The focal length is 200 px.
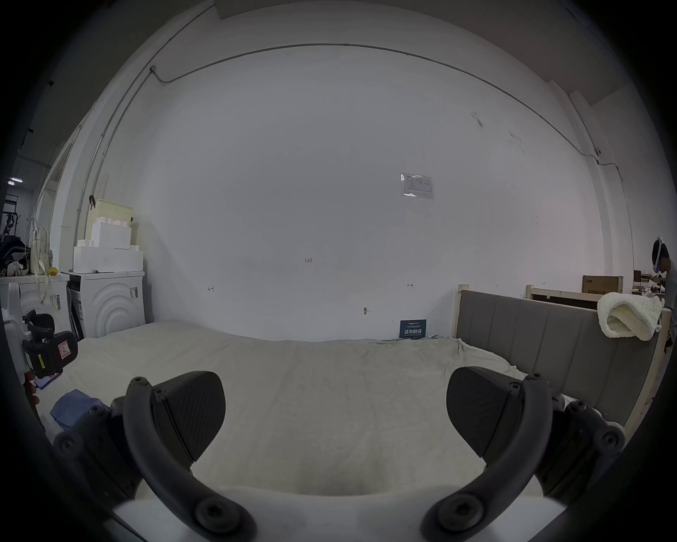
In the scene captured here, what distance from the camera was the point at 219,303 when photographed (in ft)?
3.716

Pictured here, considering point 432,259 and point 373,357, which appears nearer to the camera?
point 373,357

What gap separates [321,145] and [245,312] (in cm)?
117.4

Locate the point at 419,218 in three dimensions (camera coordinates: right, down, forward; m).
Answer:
(0.507, -0.335, 1.172)

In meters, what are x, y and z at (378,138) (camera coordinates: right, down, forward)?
(0.271, -0.904, 1.156)

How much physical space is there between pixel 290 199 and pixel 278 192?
0.100 meters

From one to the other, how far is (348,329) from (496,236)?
4.202 feet

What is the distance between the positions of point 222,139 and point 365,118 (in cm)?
106.7

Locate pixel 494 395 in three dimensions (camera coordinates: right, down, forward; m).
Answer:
(0.059, 0.047, 0.051)

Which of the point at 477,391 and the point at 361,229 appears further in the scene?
the point at 361,229

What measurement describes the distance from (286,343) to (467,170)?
1707mm

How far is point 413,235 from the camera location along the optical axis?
3.843 ft

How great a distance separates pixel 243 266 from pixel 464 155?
178.0 cm

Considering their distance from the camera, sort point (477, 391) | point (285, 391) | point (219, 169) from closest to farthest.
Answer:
point (477, 391)
point (285, 391)
point (219, 169)

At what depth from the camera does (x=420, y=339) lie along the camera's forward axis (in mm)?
1078

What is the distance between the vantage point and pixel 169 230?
1120 millimetres

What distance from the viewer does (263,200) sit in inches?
44.92

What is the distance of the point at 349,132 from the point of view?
45.25 inches

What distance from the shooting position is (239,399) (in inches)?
19.11

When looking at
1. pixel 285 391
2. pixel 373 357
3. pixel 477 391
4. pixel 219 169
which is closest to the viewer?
pixel 477 391

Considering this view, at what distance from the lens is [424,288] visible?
1175 millimetres

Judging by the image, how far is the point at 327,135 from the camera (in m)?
1.145

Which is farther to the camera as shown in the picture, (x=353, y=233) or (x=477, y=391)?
(x=353, y=233)
